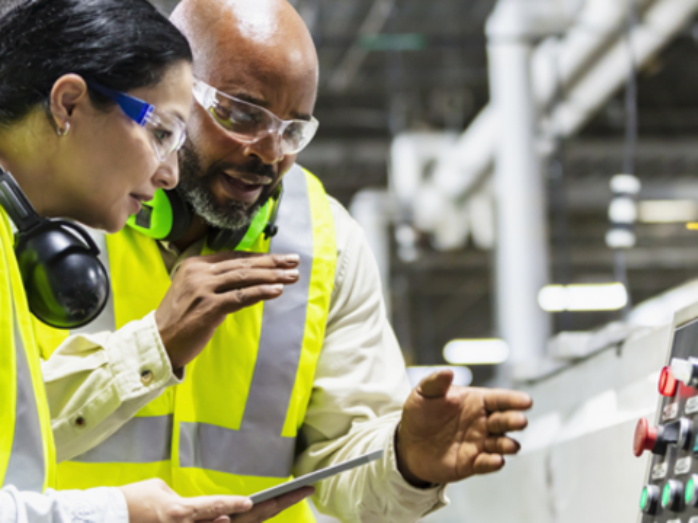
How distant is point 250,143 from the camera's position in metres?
1.98

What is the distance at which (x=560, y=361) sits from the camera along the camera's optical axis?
2676 millimetres

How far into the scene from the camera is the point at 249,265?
1753 mm

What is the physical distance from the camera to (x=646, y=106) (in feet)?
34.0

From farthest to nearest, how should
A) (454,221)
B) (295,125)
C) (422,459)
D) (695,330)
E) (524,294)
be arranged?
1. (454,221)
2. (524,294)
3. (295,125)
4. (422,459)
5. (695,330)

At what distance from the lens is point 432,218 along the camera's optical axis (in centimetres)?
925

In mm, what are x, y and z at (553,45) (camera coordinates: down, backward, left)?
(-1340, -6479, -1267)

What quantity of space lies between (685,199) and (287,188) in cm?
1018

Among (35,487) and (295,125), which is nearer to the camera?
(35,487)

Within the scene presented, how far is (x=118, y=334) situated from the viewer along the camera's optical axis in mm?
1767

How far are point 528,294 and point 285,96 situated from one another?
154 inches

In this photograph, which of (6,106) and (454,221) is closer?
(6,106)

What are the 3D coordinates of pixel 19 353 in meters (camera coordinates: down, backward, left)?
(0.11, -1.29, 0.40)

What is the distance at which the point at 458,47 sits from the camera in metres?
8.10

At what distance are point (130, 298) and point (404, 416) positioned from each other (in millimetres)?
640

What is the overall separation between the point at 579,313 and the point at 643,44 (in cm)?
1120

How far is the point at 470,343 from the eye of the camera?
16.7 metres

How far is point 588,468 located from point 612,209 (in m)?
3.56

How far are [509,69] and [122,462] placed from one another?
15.5ft

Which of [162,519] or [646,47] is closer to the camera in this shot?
[162,519]

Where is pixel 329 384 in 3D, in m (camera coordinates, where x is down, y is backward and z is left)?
(0.24, -2.02, 0.04)

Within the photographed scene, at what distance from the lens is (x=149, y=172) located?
1.46 m

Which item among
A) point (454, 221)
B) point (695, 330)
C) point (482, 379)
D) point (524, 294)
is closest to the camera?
point (695, 330)
